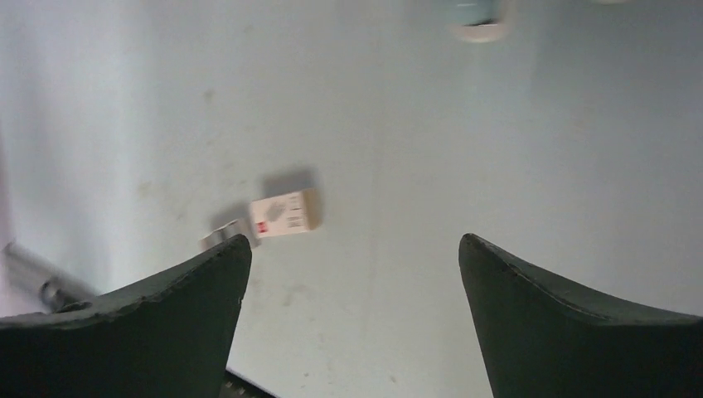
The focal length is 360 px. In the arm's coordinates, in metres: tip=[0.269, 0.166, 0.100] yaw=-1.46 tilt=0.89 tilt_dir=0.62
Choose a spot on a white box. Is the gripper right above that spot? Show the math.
White box: at (286, 213)
Spot straight below the gripper: (430, 208)
Offset right in the picture ~ -0.105 m
Offset up in the picture ~ -0.009 m
Picture right, in the arm's axes = (cos(yaw), sin(yaw)) = (cos(-1.46), sin(-1.46)) = (0.111, -0.994)
Picture up, in the arm's axes = (-sin(yaw), cos(yaw)) = (0.994, 0.111)
Move = offset right * picture right + offset up * picture up = -0.105 * (0.111, -0.994) + (-0.009) * (0.994, 0.111) = (-0.021, 0.103) m
New position = tip + move = (0.269, 0.166) + (-0.021, 0.103) = (0.248, 0.269) m
Distance to move = sqrt((-0.021)**2 + 0.103**2) = 0.105 m
Lined up (within 0.02 m)? 0.105 >= 0.02, so no
